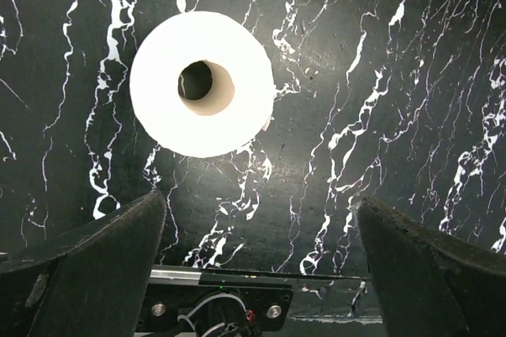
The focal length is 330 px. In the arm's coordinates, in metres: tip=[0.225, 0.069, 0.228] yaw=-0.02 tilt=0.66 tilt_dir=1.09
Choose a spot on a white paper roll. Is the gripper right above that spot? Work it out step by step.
White paper roll: pixel (210, 126)
Going straight down, the gripper lands at: (213, 145)
Gap right in the picture ≈ -0.002 m
Gap up in the picture ≈ 0.015 m
Picture right, in the arm's axes = (cos(yaw), sin(yaw)) = (cos(-0.02), sin(-0.02)) = (1.000, -0.020)
Picture up, in the arm's axes = (-sin(yaw), cos(yaw)) = (0.020, 1.000)
Move = gap right · picture right + gap up · picture up = -0.002 · (1.000, -0.020) + 0.015 · (0.020, 1.000) = (-0.002, 0.015) m
Goal = tip + move = (0.225, 0.069) + (-0.002, 0.015) = (0.223, 0.084) m
Length of the move = √((-0.002)² + 0.015²) = 0.015 m
Lined up (within 0.02 m)? 0.015 < 0.02, so yes
